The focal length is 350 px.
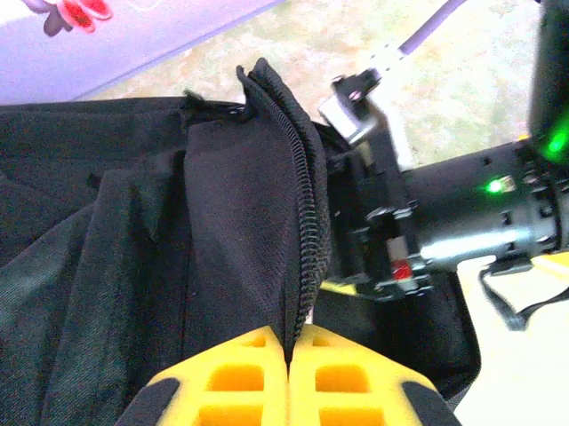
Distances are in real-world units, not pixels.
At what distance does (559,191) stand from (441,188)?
4.4cm

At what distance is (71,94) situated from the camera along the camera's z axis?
0.42 meters

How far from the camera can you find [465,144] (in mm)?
396

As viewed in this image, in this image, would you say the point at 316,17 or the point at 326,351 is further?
the point at 316,17

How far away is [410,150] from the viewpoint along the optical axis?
390mm

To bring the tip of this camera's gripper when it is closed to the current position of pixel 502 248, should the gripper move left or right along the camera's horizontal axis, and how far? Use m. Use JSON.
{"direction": "right", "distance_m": 0.096}

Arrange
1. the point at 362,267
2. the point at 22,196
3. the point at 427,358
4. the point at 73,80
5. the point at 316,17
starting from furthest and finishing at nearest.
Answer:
the point at 316,17 > the point at 73,80 > the point at 22,196 > the point at 427,358 > the point at 362,267

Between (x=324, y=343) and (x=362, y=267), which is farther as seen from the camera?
(x=362, y=267)

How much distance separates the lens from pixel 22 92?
38.2 cm

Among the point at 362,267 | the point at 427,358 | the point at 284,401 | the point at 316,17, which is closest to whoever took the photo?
the point at 284,401

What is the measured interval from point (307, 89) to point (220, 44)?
136mm

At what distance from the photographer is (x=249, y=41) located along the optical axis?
0.46m

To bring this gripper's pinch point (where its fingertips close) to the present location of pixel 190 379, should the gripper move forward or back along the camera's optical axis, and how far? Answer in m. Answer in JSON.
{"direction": "back", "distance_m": 0.031}

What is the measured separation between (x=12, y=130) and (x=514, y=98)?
550mm

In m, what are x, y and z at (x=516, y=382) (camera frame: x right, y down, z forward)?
(0.192, 0.140, 0.286)

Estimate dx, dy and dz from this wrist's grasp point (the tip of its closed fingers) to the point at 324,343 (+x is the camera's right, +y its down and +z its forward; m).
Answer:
(0.008, 0.000, -0.016)

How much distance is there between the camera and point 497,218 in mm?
150

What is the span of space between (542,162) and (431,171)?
0.04 meters

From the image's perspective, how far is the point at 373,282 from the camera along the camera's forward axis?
162 millimetres

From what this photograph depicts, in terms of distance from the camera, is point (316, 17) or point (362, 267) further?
point (316, 17)

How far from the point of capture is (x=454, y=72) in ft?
1.47

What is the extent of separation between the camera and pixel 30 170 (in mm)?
316

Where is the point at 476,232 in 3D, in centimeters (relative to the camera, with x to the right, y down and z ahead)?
(8.5, 0.9, 15.3)

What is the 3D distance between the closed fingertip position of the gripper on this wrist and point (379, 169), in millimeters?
87

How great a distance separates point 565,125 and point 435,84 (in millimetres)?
357

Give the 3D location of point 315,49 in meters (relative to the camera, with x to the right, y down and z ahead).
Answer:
(0.040, -0.216, 0.459)

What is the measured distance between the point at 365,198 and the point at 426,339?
0.384ft
